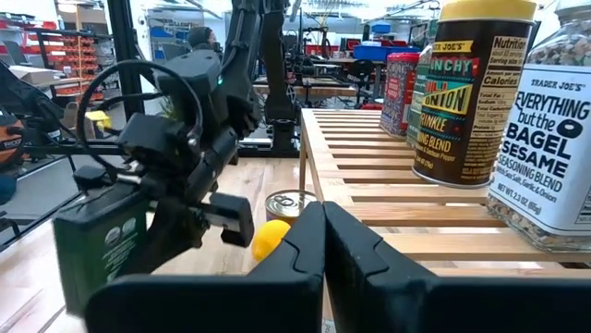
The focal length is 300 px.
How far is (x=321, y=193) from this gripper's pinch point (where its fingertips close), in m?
0.067

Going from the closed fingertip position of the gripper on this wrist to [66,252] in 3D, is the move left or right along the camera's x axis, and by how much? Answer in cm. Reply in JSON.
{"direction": "left", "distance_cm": 16.6}

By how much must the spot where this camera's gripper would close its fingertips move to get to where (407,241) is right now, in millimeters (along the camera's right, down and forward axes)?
(39, 14, 20)

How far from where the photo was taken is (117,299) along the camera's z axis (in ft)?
0.109

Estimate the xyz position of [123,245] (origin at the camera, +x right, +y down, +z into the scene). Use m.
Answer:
(-0.133, 0.061, 0.230)

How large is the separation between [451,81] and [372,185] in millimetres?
76

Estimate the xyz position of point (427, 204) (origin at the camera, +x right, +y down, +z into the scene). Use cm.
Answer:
(7.4, 2.1, 16.5)

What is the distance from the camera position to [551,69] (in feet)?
0.386

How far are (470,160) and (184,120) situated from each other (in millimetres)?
244

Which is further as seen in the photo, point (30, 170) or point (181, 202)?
point (30, 170)

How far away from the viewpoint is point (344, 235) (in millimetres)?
76

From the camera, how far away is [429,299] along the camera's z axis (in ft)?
0.119

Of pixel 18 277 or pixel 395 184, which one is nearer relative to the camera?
pixel 395 184

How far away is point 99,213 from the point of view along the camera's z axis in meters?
0.210

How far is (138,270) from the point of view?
24.5cm

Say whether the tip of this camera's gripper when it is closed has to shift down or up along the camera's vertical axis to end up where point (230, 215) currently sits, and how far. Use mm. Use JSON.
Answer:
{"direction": "down", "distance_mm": 26}

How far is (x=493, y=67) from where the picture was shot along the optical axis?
160 millimetres

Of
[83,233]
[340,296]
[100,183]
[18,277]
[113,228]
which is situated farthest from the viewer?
[18,277]

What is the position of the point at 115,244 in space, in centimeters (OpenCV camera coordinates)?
(-13.5, 5.8, 22.2)

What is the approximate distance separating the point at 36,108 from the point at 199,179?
701 millimetres

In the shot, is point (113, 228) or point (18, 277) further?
point (18, 277)

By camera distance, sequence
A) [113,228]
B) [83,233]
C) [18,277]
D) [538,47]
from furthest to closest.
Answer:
1. [18,277]
2. [113,228]
3. [83,233]
4. [538,47]

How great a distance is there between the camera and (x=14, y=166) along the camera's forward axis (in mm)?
2549

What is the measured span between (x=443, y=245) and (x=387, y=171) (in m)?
0.089

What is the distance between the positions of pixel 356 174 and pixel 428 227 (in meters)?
0.064

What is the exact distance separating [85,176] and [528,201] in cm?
35.2

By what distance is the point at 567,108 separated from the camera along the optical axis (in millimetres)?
112
